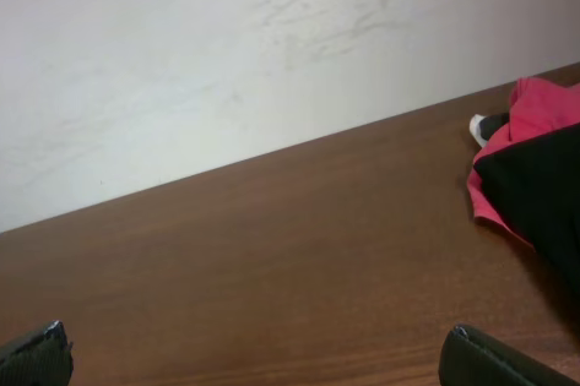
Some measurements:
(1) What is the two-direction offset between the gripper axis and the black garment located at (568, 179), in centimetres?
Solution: 24.5 right, 4.5 down
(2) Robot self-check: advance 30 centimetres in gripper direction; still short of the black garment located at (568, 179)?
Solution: Nope.
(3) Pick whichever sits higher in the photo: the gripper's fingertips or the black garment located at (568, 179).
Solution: The black garment located at (568, 179).
